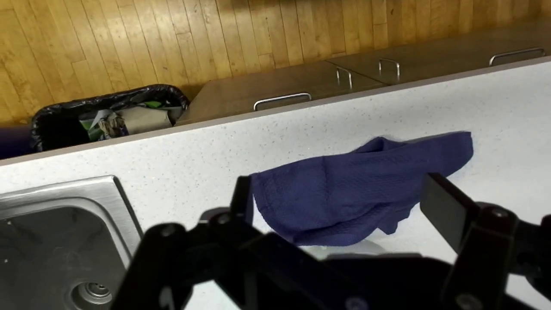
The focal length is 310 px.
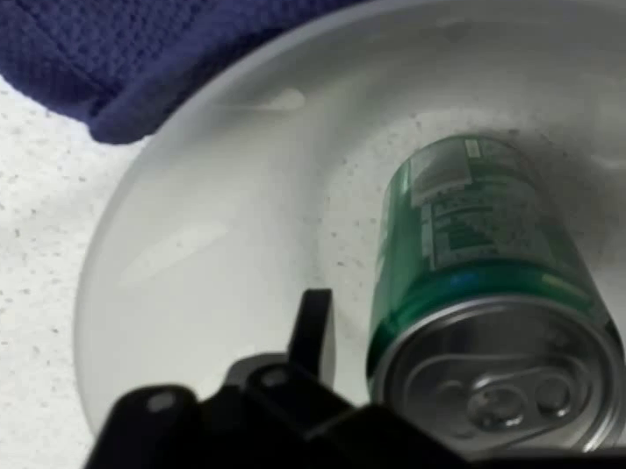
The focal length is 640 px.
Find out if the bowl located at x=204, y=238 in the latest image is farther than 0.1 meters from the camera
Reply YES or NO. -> YES
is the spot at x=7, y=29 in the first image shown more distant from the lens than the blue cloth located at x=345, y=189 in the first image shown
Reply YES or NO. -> YES
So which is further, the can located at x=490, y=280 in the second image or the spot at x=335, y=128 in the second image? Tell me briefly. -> Farther: the spot at x=335, y=128 in the second image
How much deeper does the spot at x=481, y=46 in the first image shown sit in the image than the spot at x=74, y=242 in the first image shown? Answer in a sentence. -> That's about 0.195 meters.
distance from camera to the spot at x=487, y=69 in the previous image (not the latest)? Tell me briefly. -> 0.457 meters or so.
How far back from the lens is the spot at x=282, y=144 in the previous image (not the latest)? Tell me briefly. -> Maybe 0.460 meters.
